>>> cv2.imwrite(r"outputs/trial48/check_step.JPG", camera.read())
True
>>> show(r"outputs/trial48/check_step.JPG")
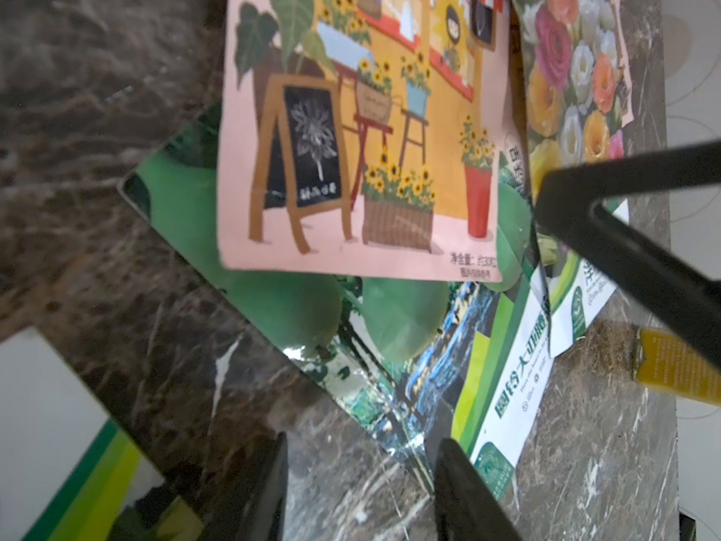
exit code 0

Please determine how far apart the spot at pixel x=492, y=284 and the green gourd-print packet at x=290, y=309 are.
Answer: 3.7in.
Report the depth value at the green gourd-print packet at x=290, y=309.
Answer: 3.9in.
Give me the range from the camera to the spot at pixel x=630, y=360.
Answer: 11.3in.
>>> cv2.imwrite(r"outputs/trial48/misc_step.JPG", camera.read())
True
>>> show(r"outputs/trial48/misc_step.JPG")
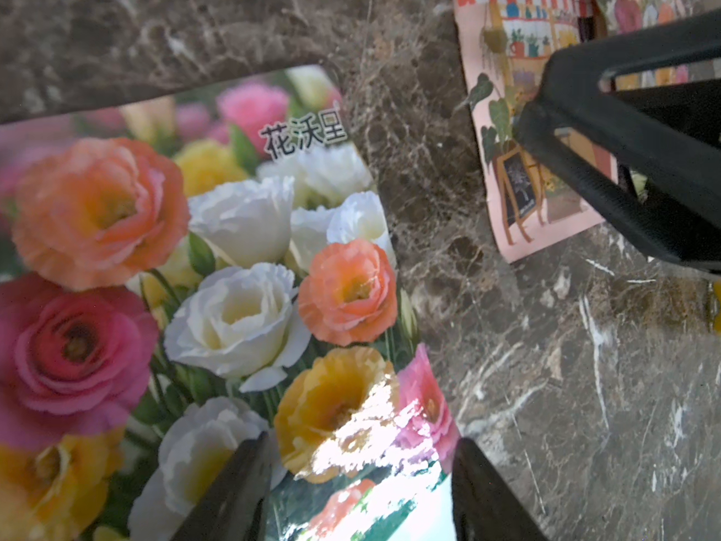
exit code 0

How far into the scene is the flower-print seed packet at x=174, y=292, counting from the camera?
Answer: 3.5in.
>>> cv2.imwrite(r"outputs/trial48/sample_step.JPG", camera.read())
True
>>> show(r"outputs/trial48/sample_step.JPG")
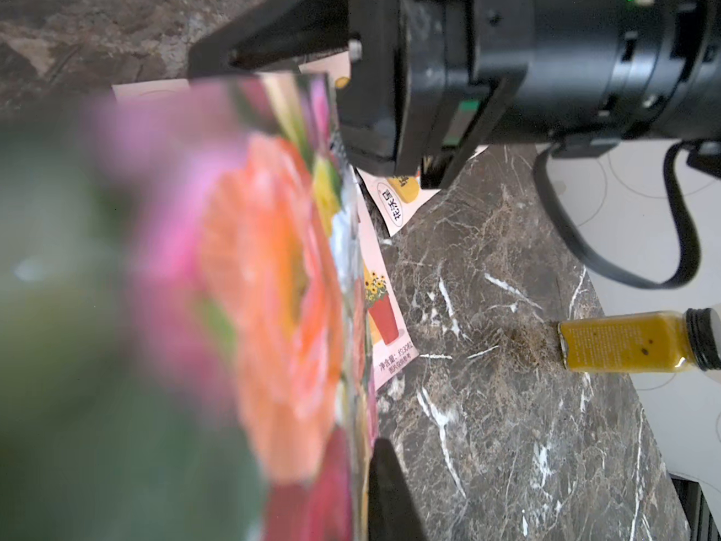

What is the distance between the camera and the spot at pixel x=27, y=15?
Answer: 5.5in.
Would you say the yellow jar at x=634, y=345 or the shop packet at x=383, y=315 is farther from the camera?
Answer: The yellow jar.
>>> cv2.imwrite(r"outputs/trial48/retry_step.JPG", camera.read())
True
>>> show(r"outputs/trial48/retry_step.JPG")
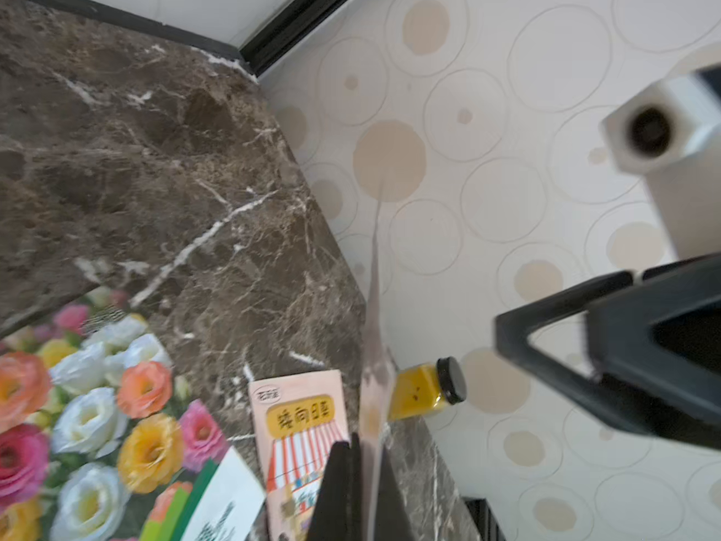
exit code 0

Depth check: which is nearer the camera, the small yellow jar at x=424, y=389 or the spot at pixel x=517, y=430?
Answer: The small yellow jar at x=424, y=389.
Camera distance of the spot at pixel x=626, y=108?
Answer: 6.7in.
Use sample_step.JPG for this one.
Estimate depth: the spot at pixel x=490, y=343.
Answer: 11.2in.
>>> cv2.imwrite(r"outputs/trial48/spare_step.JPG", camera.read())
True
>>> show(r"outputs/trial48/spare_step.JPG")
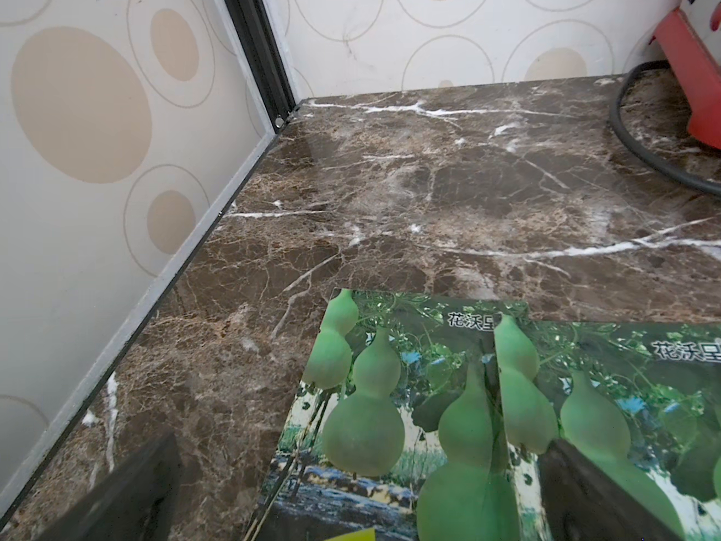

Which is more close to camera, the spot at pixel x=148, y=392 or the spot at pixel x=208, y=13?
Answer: The spot at pixel x=148, y=392.
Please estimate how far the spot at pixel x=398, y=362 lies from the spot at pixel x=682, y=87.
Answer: 10.8in.
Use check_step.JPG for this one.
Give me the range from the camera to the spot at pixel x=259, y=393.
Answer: 3.8in.
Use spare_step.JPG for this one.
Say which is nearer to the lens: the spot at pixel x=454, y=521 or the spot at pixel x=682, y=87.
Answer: The spot at pixel x=454, y=521.
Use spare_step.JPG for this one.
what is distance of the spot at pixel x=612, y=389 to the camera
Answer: 6.7in.
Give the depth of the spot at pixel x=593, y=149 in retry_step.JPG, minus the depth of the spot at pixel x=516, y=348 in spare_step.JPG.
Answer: 9.8in.
